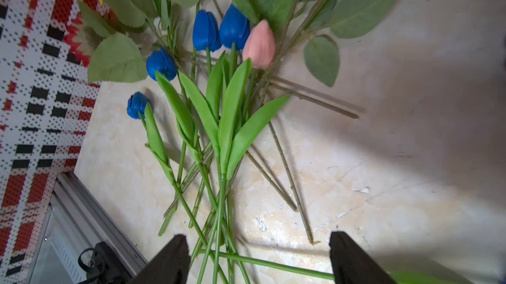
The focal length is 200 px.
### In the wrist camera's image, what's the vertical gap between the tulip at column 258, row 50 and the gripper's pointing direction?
Offset is 0.073 metres up.

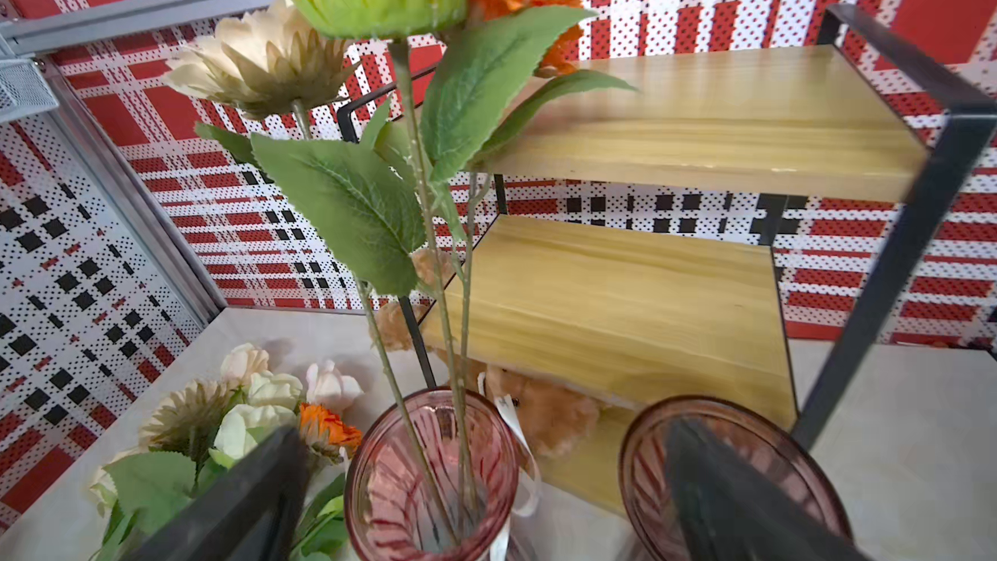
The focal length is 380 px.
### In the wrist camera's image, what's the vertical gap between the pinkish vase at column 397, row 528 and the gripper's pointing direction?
Offset is 0.150 metres down.

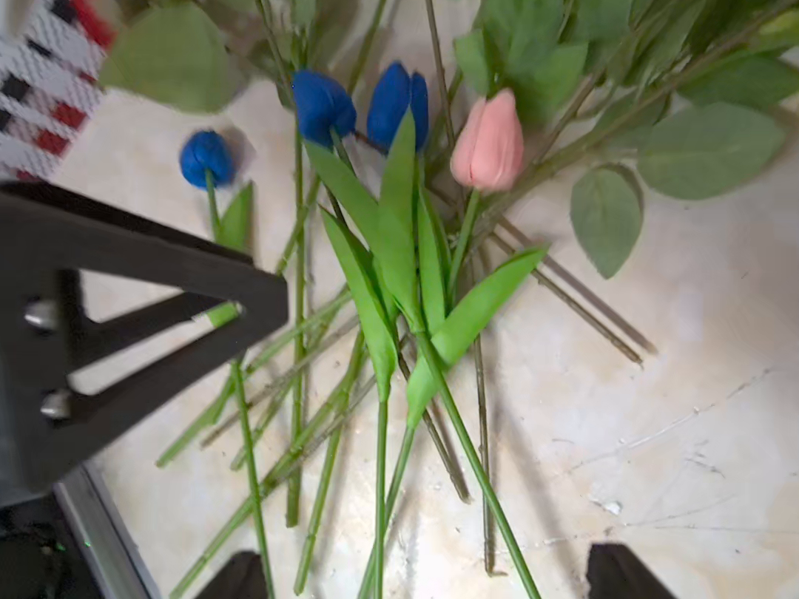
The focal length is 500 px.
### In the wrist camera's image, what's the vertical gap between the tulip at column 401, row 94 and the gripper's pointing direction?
Offset is 0.062 metres up.

